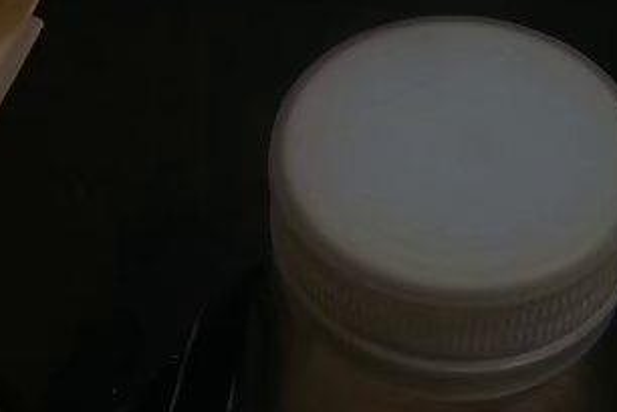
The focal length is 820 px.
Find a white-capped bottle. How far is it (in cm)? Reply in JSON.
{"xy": [454, 227], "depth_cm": 6.8}
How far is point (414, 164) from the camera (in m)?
0.073
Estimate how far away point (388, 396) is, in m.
0.072
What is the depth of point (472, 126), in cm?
7.7
